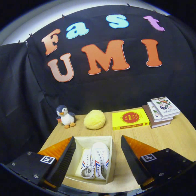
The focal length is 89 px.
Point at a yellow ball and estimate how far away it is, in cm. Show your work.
Position in the image: (94, 119)
Endpoints: (84, 118), (105, 121)
Size in the image = √((105 - 84)² + (121 - 118)²) = 21 px
True size ≈ 15.3 cm
Distance = focal length × true size / size in the image = 89 × 15.3 / 21 = 64.8 cm
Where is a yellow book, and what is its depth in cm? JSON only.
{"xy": [129, 119], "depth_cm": 57.7}
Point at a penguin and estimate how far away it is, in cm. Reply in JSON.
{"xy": [65, 116], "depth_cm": 70.0}
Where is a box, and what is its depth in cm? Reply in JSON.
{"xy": [112, 160], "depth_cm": 26.0}
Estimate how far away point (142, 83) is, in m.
0.699
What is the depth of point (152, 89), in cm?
70.3
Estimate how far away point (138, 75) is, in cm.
67.0
